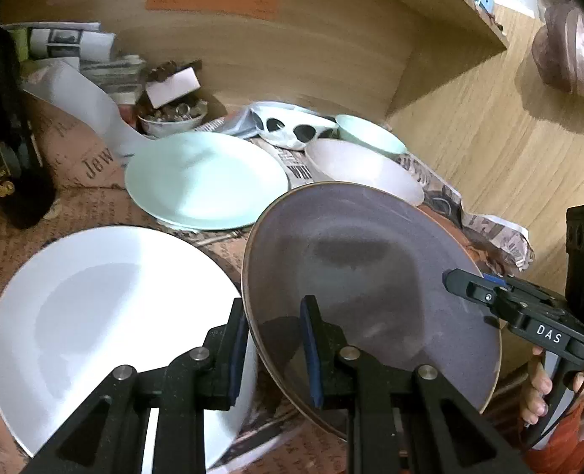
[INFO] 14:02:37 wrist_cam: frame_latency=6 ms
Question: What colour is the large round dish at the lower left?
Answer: White

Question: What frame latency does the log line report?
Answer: The log line reports a frame latency of 6 ms.

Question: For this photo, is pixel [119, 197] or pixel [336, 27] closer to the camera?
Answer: pixel [119, 197]

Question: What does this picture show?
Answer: A gripper holds a dish above a table covered in printed paper, with several other plates and bowls set out around it and a person's hand at the right edge.

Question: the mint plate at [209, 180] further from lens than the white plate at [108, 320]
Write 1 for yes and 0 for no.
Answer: 1

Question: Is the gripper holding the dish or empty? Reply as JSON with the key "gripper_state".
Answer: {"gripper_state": "holding the dish"}

